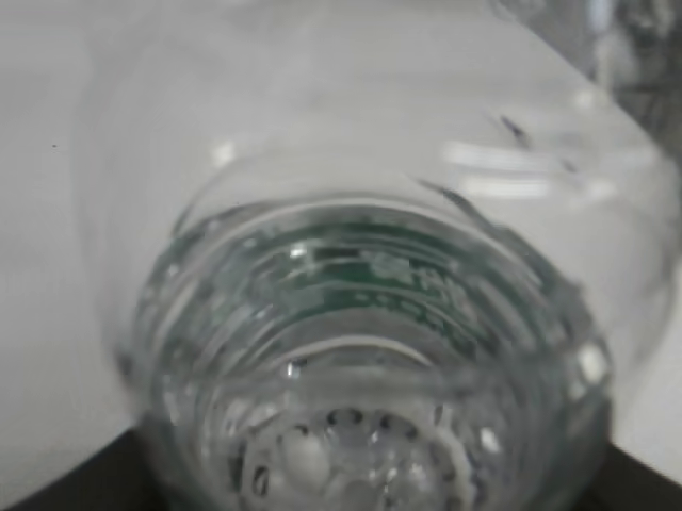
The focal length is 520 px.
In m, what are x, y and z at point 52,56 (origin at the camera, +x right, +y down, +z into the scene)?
(-0.163, -0.103, 0.300)

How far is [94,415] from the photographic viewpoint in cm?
18.8

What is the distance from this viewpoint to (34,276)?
0.734ft

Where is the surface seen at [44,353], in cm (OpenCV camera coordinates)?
(-11.4, 4.4, 20.3)

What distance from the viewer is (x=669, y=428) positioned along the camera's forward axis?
20.1 cm

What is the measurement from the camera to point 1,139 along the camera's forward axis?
26.3cm

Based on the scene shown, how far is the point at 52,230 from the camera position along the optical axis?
238 mm

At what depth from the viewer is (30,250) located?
9.06 inches

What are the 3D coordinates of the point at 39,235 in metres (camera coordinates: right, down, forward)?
(-0.134, -0.001, 0.236)

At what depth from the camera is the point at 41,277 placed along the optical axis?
0.735 ft

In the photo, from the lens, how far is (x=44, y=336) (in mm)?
208

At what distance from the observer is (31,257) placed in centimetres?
22.9
